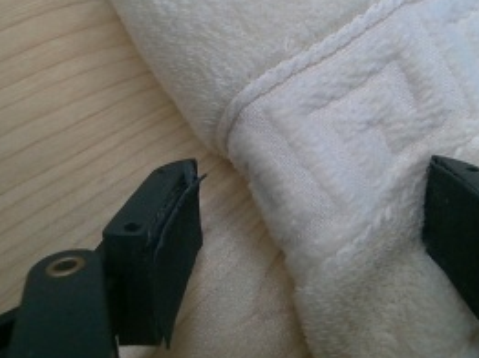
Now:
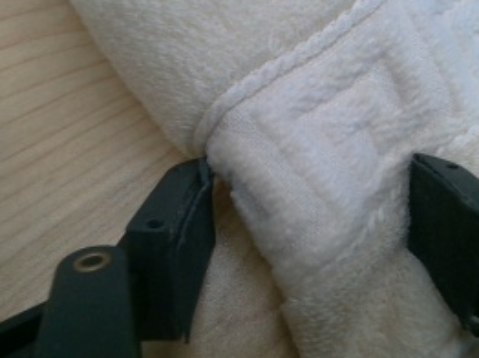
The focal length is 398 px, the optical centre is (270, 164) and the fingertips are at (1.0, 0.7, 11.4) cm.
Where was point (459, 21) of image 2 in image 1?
[475, 28]
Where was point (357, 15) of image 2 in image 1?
[371, 19]
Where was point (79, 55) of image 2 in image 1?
[127, 67]
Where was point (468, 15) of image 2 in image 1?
out of view
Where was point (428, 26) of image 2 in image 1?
[441, 32]
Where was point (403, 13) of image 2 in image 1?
[415, 19]
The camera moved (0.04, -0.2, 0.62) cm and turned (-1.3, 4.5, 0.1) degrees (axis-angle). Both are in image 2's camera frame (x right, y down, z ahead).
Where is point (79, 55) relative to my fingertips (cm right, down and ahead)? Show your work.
In image 1: (127, 67)
Lens distortion: small
With the camera's turn undone = (127, 67) rotated by (1.3, -4.5, -0.1) degrees = (89, 54)
Shift in x = 89 − 79 = 10 px
Pixels from centre = 89 − 270 = -181 px
Depth = (focal length × move right − pixels from centre × move ahead) / shift = (398 × 0.04 − (-181) × 0.62) / 10 = (15.92 − (-112.22)) / 10 = 128.14 / 10 = 12.8 cm
Right of the camera = (x − centre x) × depth / focal length = (79 − 270) × 12.8 / 398 = -6.1 cm
Down from the camera = (y − centre y) × depth / focal length = (55 − 164) × 12.8 / 398 = -3.5 cm
From the fingertips = (right, down, depth) − fingertips = (-6.1, -3.5, 12.8) − (1.0, 0.7, 11.4) = (-7.1, -4.2, 1.4) cm
Would the fingertips close on that exact spot? no
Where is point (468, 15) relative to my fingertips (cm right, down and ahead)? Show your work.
In image 1: out of view, so can't triangulate
Depth ≈ 13.0 cm
Right of the camera = (x − centre x) × depth / focal length = (468 − 270) × 13.0 / 398 = 6.5 cm
Down from the camera = (y − centre y) × depth / focal length = (15 − 164) × 13.0 / 398 = -4.9 cm
From the fingertips = (right, down, depth) − fingertips = (6.5, -4.9, 13.0) − (1.0, 0.7, 11.4) = (5.5, -5.6, 1.6) cm
Would the fingertips close on that exact spot? no
